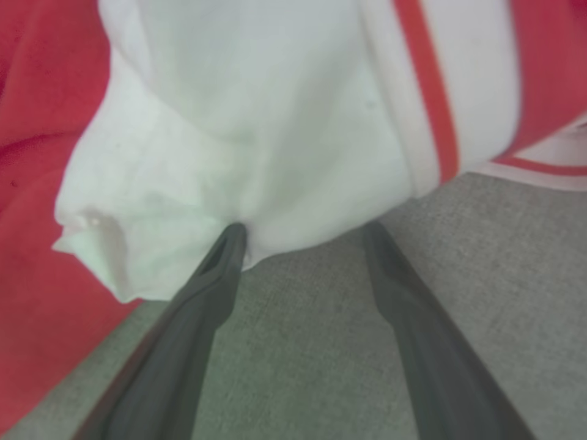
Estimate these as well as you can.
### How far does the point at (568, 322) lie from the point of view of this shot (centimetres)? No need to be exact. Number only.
9

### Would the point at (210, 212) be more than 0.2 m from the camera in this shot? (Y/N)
N

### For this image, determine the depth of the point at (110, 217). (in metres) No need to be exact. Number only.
0.10

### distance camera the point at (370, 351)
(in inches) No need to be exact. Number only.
4

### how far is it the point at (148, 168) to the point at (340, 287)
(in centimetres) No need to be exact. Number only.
7

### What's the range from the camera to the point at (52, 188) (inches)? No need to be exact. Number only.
4

